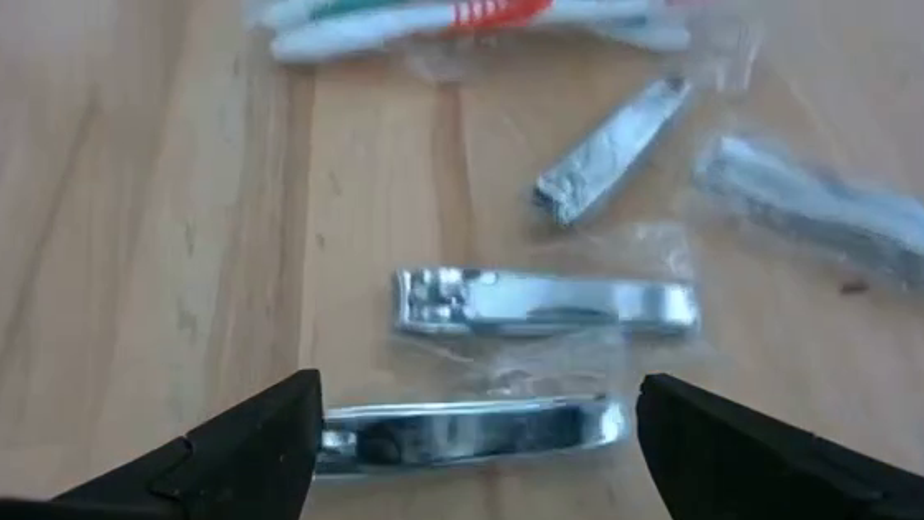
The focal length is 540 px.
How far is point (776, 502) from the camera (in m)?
0.069
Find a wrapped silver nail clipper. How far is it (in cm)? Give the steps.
Pixel: (461, 433)
Endpoints: (467, 401), (472, 462)
Size in the image = sqrt((472 - 467)^2 + (462 - 401)^2) = 61 px
Actual size: about 1.3 cm
Distance = focal length * actual size / size in the image = 540 * 1.3 / 61 = 11.5 cm
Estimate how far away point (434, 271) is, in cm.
12.2
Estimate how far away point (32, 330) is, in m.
0.124
